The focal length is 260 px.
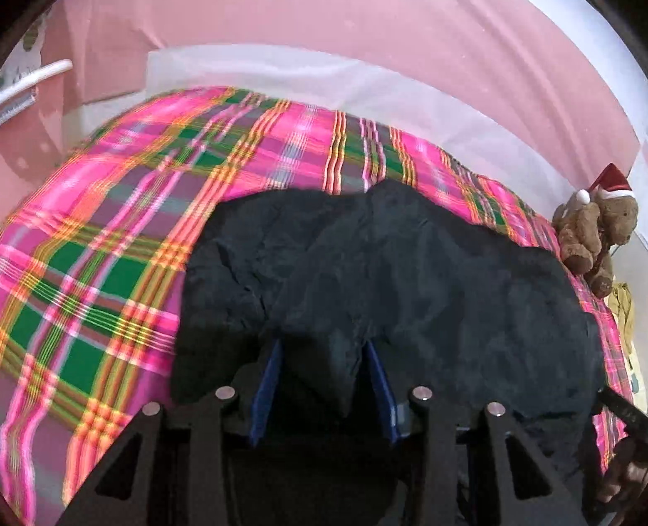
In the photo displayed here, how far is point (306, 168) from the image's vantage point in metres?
0.32

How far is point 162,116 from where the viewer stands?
321mm

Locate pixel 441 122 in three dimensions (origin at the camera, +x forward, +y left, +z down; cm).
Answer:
(52.2, -29.4, -35.6)

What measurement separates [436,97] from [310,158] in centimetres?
41.1

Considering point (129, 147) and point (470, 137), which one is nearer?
point (129, 147)

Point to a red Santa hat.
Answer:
[611,181]

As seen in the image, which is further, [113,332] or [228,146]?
[228,146]

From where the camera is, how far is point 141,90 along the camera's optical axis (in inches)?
18.14

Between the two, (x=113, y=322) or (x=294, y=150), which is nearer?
(x=113, y=322)

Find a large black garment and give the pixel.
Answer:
(408, 291)

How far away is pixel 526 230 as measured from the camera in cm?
47.0

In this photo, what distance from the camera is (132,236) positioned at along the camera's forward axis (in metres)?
0.17

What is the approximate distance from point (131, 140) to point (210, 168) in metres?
0.16

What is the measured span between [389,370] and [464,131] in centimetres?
67.5

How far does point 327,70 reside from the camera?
46.6 centimetres

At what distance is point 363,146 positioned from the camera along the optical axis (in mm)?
418

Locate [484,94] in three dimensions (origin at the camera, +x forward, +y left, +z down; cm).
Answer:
(43.8, -40.0, -42.6)

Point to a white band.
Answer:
(325, 75)

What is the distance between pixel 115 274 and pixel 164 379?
0.09 meters

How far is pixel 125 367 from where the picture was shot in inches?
4.27
